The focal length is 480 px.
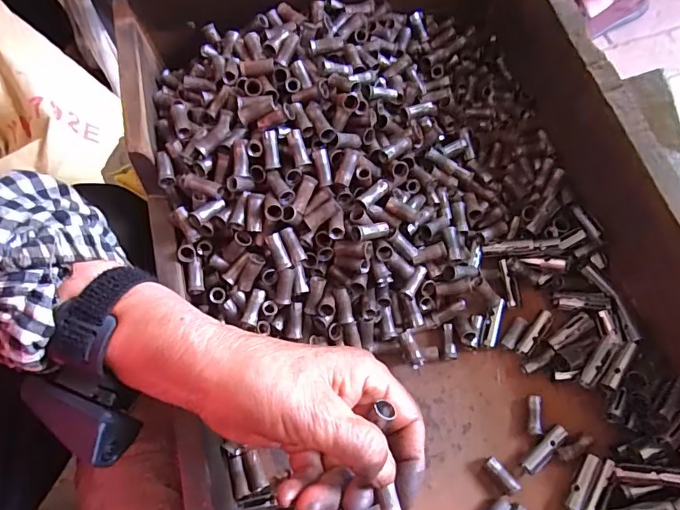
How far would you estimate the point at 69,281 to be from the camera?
0.263m

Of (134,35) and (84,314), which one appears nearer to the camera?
(84,314)

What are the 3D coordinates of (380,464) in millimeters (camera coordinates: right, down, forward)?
(19, 98, 224)

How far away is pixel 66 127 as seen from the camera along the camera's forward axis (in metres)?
0.613

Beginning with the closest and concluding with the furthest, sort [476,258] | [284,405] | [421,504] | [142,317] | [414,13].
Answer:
[284,405]
[142,317]
[421,504]
[476,258]
[414,13]

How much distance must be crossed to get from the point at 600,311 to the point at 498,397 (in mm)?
96

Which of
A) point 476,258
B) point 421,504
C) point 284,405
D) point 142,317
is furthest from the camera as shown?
point 476,258

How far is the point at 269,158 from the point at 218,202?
0.149 ft

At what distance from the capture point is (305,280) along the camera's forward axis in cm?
33.1

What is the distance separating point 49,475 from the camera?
367mm

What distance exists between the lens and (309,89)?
0.335 metres

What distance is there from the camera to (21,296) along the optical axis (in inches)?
9.92

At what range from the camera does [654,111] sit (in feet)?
1.340

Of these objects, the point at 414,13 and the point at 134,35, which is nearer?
the point at 134,35

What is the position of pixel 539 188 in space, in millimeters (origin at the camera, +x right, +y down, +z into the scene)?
(158, -52, 381)

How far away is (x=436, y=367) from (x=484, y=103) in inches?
8.86

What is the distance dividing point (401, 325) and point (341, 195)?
105 mm

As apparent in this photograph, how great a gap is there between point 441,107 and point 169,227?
0.232m

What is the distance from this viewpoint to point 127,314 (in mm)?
253

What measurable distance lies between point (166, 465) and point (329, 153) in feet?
0.801

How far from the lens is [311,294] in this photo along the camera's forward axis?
32.7 cm

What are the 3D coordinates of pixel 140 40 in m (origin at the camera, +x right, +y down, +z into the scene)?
(-0.154, -0.165, 0.369)

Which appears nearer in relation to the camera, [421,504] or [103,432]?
[103,432]
